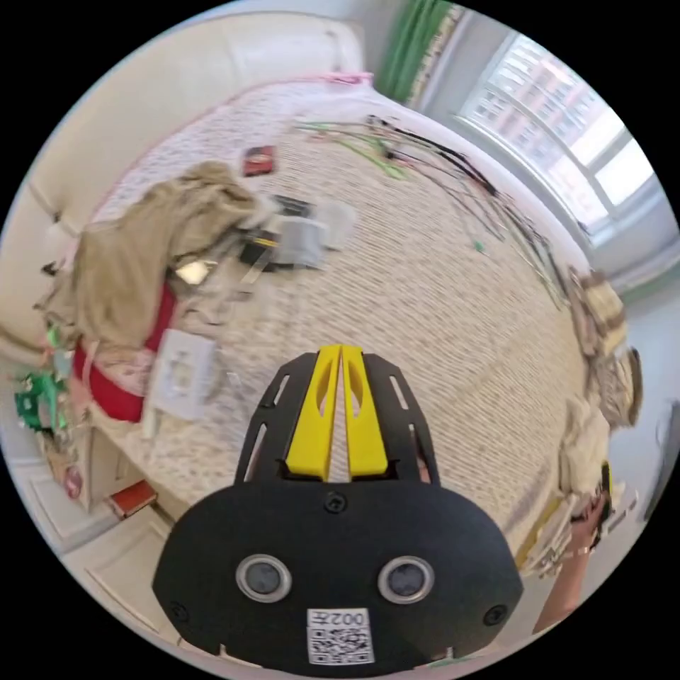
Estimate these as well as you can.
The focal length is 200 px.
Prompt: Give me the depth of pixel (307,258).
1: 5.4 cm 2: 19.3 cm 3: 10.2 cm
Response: 2

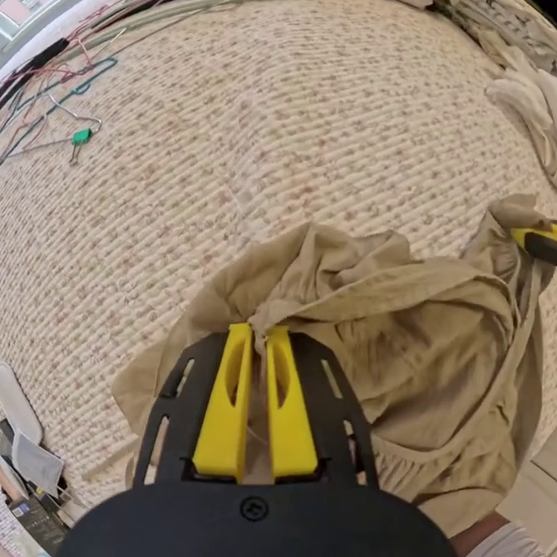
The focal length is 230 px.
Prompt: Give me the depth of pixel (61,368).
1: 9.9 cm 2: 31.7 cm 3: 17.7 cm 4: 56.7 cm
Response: 3

